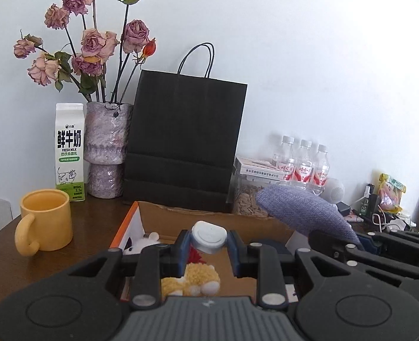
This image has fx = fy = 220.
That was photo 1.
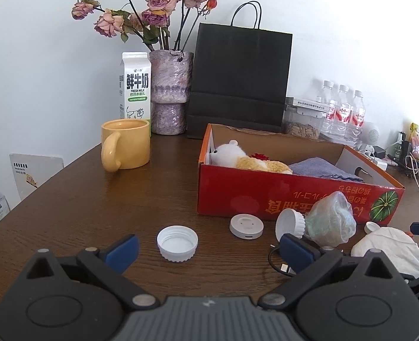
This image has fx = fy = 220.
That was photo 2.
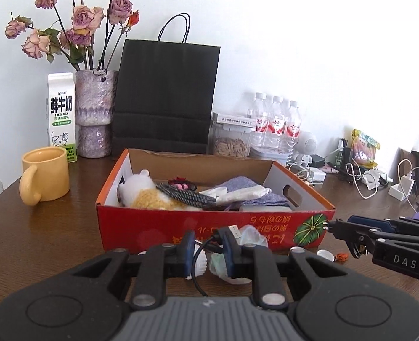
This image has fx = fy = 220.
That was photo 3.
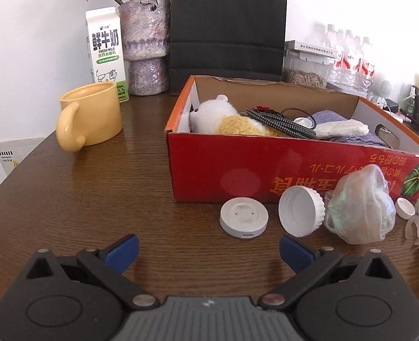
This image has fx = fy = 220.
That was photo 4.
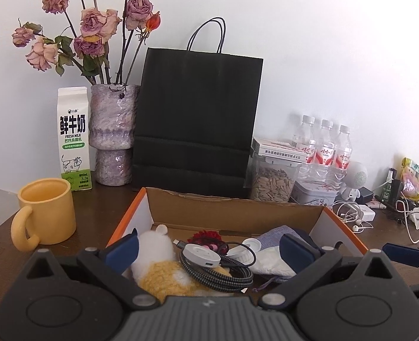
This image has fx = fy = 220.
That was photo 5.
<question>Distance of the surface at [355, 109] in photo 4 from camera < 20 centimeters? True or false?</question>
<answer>false</answer>
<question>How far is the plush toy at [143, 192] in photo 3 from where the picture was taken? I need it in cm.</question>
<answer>About 29.1 centimeters.</answer>
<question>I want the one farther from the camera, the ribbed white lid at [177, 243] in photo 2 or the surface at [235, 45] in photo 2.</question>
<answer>The surface at [235, 45] in photo 2 is further.</answer>
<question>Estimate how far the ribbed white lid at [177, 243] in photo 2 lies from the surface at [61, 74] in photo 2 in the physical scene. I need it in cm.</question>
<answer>About 83.0 centimeters, straight-line.</answer>
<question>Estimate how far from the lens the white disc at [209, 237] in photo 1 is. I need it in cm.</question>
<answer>It's roughly 14.3 centimeters from the lens.</answer>
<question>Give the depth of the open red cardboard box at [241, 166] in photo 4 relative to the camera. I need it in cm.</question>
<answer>I'd estimate 17.6 centimeters.</answer>
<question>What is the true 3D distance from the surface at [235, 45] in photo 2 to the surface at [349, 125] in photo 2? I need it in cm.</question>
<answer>About 44.9 centimeters, straight-line.</answer>
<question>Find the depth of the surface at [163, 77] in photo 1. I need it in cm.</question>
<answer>Maybe 47.6 centimeters.</answer>
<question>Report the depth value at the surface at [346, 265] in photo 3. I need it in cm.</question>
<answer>Roughly 27.4 centimeters from the viewpoint.</answer>
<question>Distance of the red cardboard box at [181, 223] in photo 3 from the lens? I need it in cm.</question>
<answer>It's 24.4 centimeters away.</answer>
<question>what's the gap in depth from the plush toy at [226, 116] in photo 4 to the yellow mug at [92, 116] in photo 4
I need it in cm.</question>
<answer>The gap is 5.6 centimeters.</answer>
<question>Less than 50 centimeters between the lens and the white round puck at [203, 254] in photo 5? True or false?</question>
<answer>true</answer>
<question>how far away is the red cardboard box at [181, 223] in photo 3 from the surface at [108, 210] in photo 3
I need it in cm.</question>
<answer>Roughly 8.4 centimeters in a straight line.</answer>
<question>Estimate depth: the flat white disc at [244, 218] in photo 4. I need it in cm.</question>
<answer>About 17.6 centimeters.</answer>
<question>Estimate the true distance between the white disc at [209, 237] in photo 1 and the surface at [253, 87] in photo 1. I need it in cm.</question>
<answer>About 54.1 centimeters, straight-line.</answer>
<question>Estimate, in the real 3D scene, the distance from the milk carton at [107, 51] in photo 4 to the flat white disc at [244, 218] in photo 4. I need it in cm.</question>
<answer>Close to 44.3 centimeters.</answer>
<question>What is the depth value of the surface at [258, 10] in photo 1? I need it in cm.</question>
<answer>It's roughly 52.8 centimeters from the lens.</answer>
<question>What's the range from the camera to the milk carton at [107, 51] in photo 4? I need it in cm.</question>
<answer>39.2 centimeters from the camera.</answer>
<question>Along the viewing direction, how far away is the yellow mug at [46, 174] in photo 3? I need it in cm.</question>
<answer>Depth: 30.6 centimeters.</answer>
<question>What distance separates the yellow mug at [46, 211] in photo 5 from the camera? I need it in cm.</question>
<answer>Roughly 25.1 centimeters.</answer>
